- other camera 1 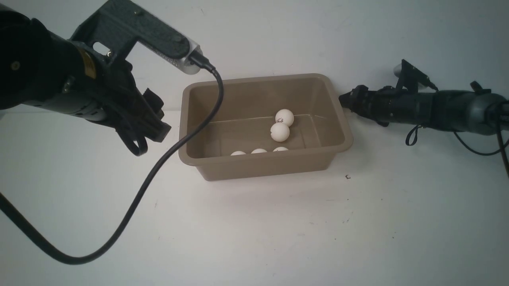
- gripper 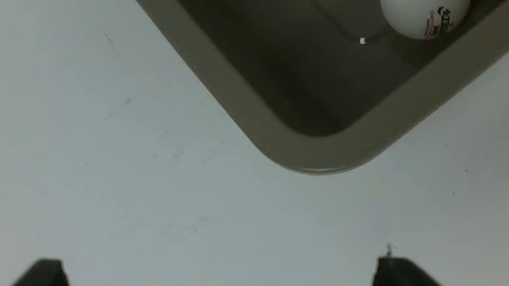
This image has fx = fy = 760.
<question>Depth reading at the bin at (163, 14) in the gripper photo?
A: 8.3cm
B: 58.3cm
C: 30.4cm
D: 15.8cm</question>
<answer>C</answer>
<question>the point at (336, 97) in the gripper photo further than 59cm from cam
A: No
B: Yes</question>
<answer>A</answer>
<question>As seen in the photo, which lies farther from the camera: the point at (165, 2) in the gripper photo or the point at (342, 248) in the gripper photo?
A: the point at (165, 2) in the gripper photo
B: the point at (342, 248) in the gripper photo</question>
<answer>B</answer>
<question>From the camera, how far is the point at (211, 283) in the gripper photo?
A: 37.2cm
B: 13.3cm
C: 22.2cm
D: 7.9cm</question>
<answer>A</answer>
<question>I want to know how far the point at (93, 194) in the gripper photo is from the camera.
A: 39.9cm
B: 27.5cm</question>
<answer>A</answer>
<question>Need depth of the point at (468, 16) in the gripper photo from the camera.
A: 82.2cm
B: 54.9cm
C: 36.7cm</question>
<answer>C</answer>
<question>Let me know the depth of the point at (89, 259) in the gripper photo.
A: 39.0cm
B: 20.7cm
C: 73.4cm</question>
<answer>A</answer>
